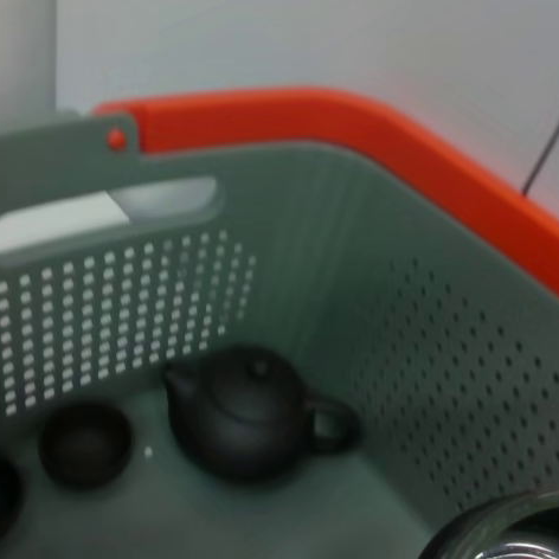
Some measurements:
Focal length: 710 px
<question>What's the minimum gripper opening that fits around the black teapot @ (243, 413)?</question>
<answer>Somewhere near 0.088m.</answer>
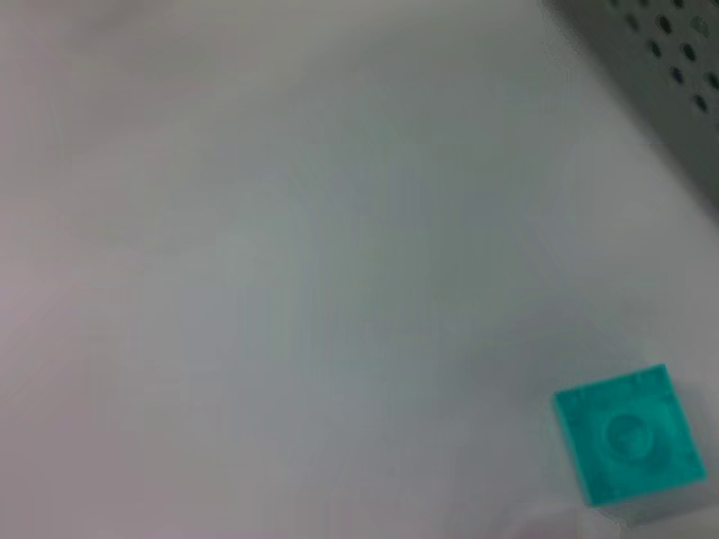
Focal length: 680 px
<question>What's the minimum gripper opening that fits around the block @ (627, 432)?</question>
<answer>Somewhere near 0.034m.</answer>
